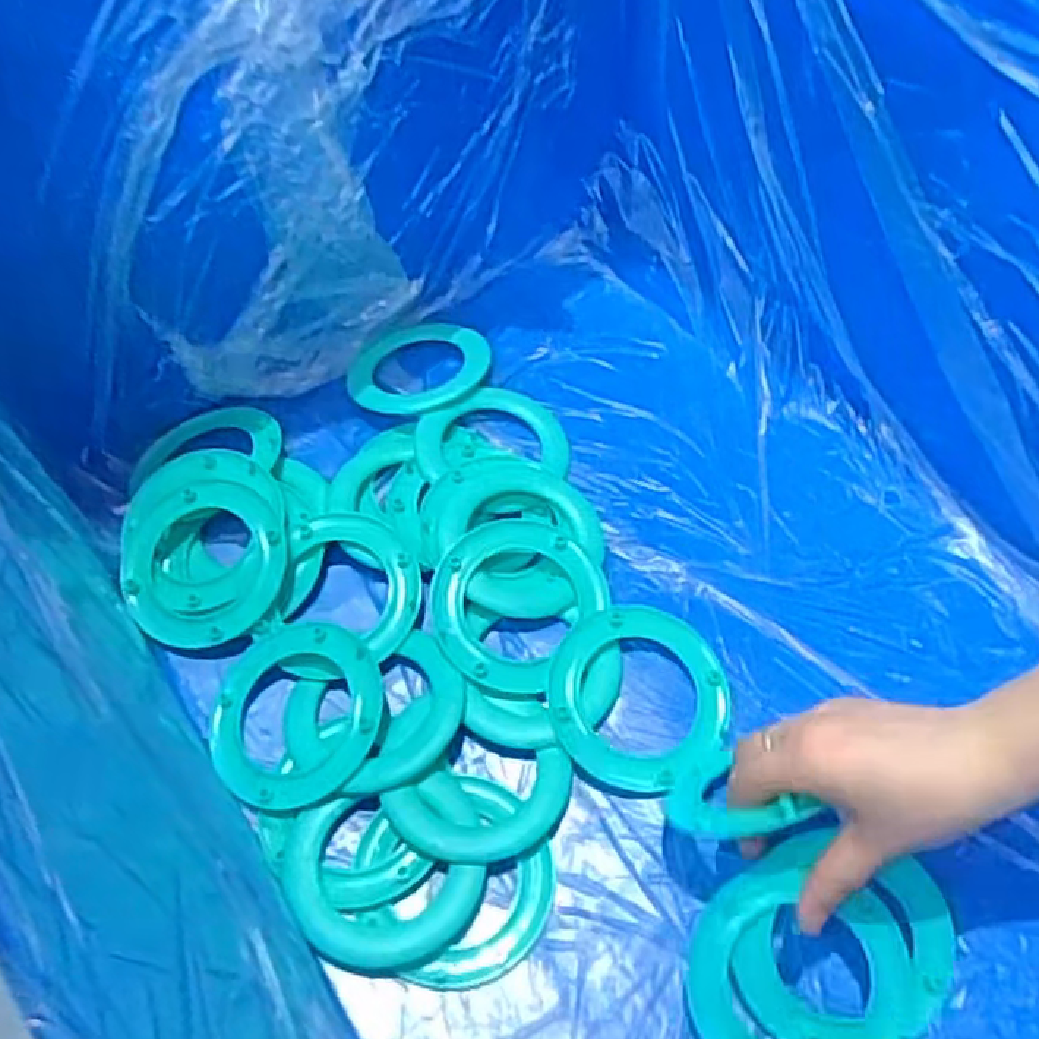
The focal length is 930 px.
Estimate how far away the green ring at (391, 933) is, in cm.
48.7
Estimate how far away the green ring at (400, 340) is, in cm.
67.9
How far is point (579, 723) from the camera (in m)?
0.528
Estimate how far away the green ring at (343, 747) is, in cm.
52.6
